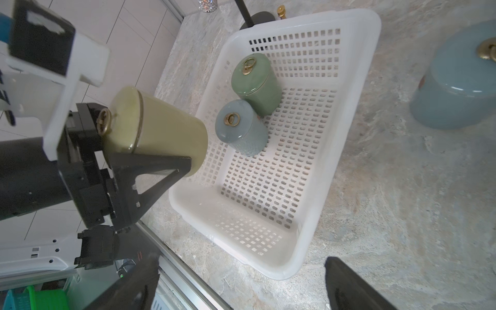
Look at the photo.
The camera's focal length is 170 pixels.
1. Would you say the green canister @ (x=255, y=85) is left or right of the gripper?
Right.
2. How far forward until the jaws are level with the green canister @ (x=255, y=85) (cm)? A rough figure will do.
27 centimetres.
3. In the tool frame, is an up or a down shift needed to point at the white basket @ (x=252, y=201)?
Down.
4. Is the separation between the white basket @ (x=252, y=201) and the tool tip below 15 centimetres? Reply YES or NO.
NO.
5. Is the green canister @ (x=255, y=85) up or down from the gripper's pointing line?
Up.
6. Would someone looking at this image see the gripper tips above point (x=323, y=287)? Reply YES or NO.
YES.
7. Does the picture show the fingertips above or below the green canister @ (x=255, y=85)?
Below.
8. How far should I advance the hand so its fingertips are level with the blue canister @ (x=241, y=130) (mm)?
234 millimetres.
